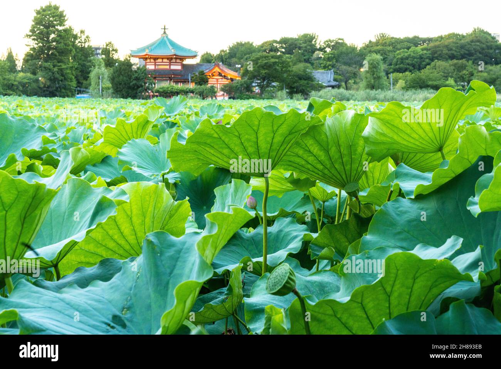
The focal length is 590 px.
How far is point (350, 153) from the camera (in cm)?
175.6
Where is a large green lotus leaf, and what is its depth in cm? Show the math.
Position in the image: (380, 296)
Edge pixels: (290, 332), (456, 268)
Span in the image = √((456 − 290)² + (332 − 268)²) = 178 px
Real span ≈ 50.2 cm
Distance from the camera = focal length × real span / span in the image = 590 × 50.2 / 178 = 166.4 cm
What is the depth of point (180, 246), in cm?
168.5
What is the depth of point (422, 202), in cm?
171.2
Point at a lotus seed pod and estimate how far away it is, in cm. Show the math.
Position in the image: (281, 280)
Edge pixels: (272, 294), (290, 266)
Span in the image = √((290 − 272)² + (294 − 266)²) = 33 px
Real span ≈ 9.1 cm
Distance from the camera = focal length × real span / span in the image = 590 × 9.1 / 33 = 162.7 cm
